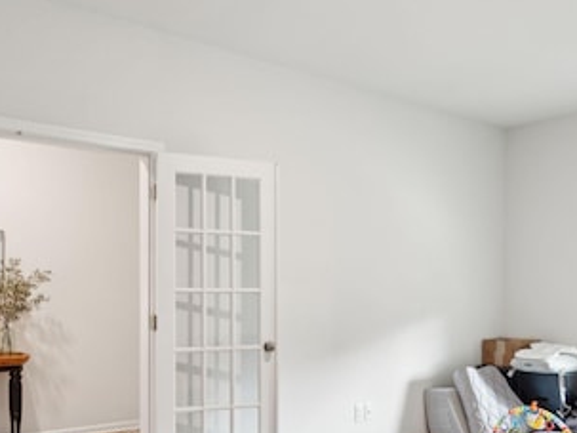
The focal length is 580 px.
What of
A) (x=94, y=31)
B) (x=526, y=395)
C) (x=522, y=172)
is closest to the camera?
(x=94, y=31)

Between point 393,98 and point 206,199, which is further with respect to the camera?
point 393,98

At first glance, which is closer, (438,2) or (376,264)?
(438,2)

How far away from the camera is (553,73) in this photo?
14.7 ft

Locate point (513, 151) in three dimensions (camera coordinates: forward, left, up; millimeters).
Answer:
(5779, -2001, 555)

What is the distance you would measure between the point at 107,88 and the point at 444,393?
342cm

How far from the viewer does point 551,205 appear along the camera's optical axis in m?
5.45

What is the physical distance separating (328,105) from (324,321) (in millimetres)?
1543

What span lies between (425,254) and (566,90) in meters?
1.56

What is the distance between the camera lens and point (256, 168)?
3681mm

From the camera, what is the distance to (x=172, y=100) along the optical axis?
11.5ft

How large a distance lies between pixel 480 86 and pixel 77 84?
300 cm

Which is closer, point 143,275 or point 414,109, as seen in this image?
point 143,275

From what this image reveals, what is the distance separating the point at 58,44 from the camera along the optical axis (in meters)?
3.07

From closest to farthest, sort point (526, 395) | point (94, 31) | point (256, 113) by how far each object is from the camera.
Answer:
point (94, 31)
point (256, 113)
point (526, 395)

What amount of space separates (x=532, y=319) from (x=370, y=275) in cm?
183

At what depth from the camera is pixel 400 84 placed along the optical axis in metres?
4.60

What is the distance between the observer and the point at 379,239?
4637 mm

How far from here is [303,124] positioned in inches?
166

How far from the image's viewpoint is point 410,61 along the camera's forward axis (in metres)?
4.18

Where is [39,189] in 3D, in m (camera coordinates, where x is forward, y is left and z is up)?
(5.00, 2.24, 0.24)

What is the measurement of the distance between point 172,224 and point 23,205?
2291mm

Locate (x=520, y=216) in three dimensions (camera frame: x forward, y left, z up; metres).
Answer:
(5.64, -2.05, -0.03)
